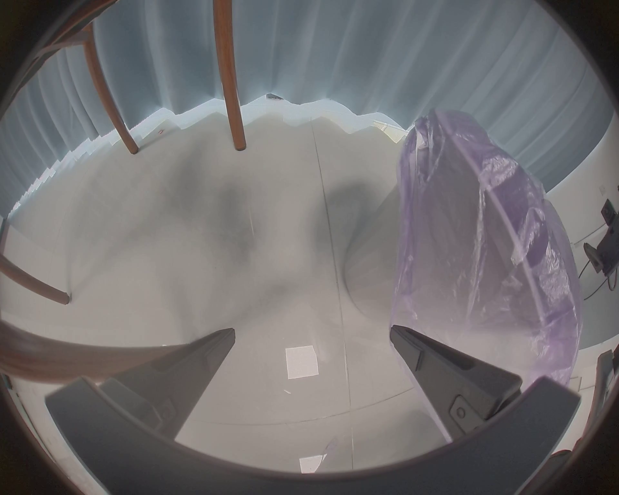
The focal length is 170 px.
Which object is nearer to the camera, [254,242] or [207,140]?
[254,242]

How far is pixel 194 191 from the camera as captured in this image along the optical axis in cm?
28.0

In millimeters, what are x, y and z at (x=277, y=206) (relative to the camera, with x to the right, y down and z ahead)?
(-61, -77, 305)

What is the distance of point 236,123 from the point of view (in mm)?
279

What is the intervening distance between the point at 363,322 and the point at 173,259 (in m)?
0.33

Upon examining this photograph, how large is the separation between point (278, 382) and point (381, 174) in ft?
1.62

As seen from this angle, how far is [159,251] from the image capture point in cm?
22.6

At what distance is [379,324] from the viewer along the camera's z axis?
0.26 m

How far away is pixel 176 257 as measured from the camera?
0.757ft

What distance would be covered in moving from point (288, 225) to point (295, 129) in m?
0.31

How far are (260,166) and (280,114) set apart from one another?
248 mm

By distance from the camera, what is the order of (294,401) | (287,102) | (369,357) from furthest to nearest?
1. (287,102)
2. (369,357)
3. (294,401)

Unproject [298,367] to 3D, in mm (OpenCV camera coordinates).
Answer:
(-17, 174, 211)

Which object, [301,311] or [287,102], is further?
[287,102]

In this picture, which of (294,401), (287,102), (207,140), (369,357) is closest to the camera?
(294,401)

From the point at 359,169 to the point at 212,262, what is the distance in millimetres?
388

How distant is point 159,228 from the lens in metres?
0.24

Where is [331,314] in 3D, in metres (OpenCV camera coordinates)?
(0.034, 0.106, 0.254)

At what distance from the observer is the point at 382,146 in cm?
45.9

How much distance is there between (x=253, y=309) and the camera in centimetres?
23.2

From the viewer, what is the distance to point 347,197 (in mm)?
347

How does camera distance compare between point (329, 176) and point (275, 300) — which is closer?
point (275, 300)
